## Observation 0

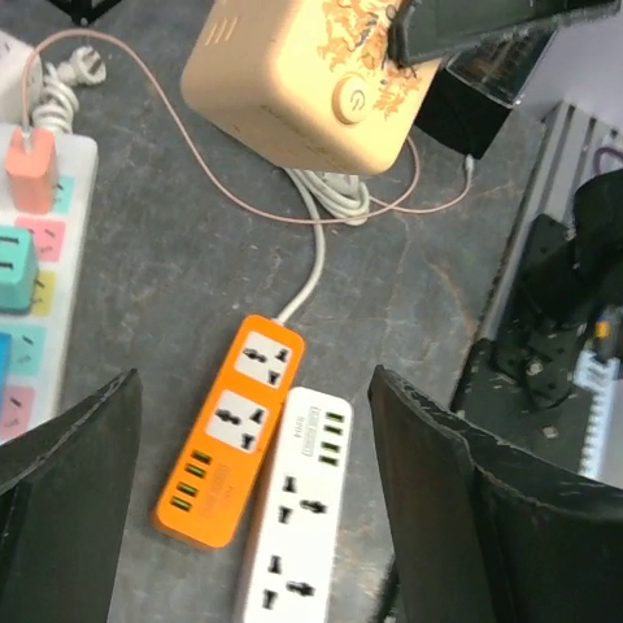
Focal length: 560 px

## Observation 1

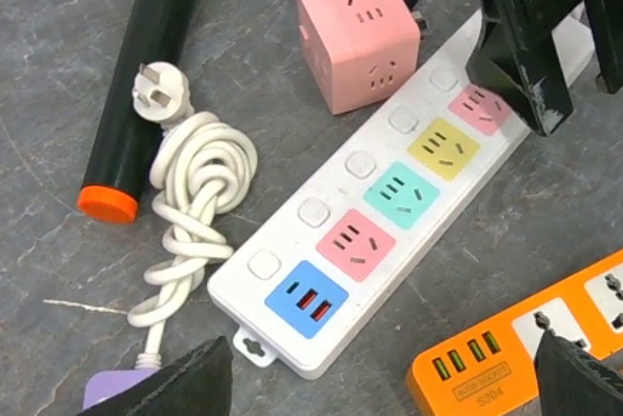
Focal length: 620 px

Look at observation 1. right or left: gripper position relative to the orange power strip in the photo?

left

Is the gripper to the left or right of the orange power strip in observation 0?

right

